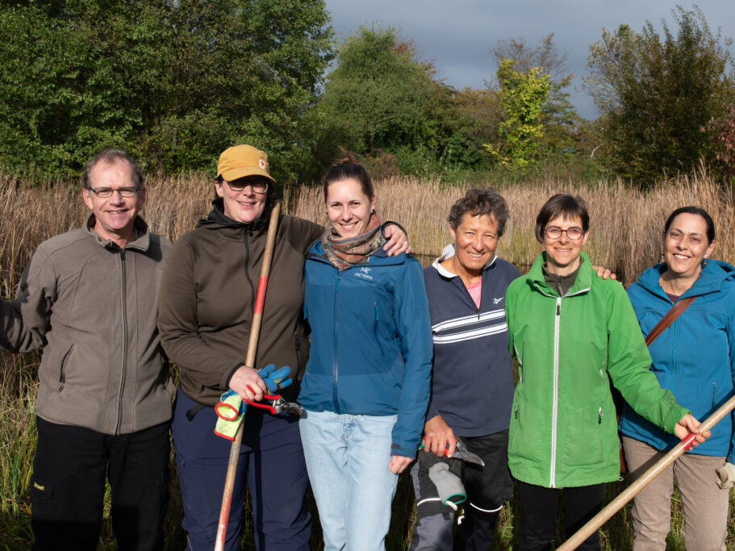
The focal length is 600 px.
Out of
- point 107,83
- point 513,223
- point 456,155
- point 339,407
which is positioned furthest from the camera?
point 456,155

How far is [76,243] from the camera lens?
2554mm

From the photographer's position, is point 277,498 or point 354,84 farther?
point 354,84

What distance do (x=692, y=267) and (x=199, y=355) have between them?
217 centimetres

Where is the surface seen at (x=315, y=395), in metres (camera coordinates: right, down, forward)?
(-0.21, 0.49, 2.42)

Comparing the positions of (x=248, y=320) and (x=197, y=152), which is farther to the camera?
(x=197, y=152)

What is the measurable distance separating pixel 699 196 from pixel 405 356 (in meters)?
5.18

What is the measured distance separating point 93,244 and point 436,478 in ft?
5.78

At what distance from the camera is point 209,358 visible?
7.76 ft

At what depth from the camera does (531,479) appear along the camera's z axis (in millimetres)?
2466

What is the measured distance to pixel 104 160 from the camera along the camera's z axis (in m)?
2.57

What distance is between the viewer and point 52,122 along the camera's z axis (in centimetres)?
1630

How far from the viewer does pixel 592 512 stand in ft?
8.28

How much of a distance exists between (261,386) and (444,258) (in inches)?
40.6

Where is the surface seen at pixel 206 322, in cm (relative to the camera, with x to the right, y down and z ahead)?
(-66, 19, 247)

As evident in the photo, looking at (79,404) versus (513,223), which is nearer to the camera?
(79,404)

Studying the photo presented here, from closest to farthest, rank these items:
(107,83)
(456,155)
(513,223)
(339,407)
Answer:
(339,407), (513,223), (107,83), (456,155)

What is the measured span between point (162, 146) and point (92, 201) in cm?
1608

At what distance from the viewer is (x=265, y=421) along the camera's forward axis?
255 cm

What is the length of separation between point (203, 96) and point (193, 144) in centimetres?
177

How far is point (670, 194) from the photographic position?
7.45 m

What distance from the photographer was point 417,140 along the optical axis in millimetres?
29357

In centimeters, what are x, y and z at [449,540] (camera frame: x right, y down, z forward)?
(35, 113, 254)
